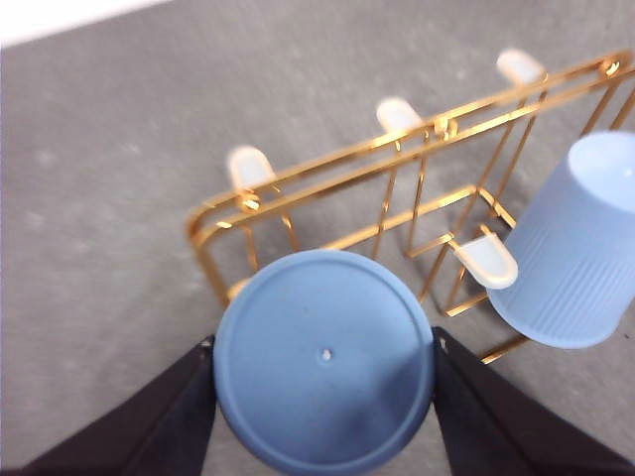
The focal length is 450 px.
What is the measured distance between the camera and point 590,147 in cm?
22.2

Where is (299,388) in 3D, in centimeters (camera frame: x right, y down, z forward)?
(-0.6, 3.6, 10.9)

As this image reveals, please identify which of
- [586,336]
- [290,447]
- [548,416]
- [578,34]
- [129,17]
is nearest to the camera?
[548,416]

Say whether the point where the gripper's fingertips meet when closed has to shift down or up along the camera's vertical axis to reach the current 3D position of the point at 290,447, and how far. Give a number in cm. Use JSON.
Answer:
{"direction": "down", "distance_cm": 1.8}

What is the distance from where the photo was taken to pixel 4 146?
428mm

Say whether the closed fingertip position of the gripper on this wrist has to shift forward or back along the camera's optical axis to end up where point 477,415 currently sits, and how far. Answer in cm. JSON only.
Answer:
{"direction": "back", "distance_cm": 3.8}

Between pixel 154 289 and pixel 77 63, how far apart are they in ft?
0.983

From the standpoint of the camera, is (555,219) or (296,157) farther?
(296,157)

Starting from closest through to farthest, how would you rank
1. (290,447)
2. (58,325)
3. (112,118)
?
(290,447) < (58,325) < (112,118)

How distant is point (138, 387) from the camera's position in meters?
0.309

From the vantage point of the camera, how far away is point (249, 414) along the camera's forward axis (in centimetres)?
10.5

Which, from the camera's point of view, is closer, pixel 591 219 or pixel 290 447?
pixel 290 447

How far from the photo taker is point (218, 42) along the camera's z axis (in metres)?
0.501

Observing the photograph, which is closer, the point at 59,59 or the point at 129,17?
the point at 59,59

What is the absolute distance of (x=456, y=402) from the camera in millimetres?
95

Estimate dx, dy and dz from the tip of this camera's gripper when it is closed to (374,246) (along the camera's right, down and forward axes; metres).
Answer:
(0.038, -0.024, 0.228)

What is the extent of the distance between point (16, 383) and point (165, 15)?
0.424m

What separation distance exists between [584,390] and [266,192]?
0.260 meters

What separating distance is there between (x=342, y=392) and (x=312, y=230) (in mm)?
267

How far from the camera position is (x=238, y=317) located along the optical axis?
11.2 cm

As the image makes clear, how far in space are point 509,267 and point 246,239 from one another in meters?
0.229

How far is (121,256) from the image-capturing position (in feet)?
1.191

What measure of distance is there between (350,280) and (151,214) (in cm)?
30.9

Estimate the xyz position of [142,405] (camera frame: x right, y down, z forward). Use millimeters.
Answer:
(-35, 32, 86)

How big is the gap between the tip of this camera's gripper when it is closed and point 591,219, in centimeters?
15.7

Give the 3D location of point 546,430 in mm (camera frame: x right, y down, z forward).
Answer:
(37, 32, 76)

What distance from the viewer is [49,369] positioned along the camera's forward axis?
1.040 ft
